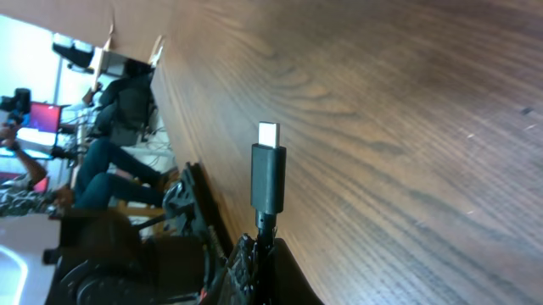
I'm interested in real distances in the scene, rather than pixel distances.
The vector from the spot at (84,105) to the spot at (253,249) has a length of 332.9 centimeters.
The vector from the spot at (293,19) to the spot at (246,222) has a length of 22.4 centimeters.
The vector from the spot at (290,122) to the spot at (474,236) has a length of 17.0 centimeters.
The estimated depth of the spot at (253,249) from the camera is 8.0 centimeters.
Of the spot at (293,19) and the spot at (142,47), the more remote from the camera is the spot at (142,47).
